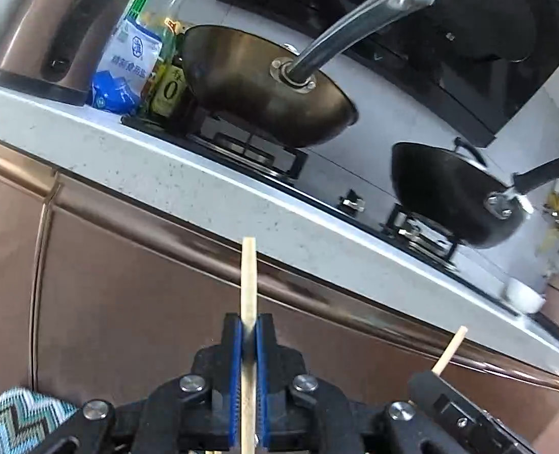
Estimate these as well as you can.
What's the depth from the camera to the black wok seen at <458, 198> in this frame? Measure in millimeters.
~467 mm

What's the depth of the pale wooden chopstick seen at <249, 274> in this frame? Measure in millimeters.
~125 mm

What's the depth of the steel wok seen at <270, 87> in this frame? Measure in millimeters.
~388 mm

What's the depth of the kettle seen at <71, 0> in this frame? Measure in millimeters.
~213 mm

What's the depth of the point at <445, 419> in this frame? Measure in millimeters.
~108 mm

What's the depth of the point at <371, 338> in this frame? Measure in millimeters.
~293 mm

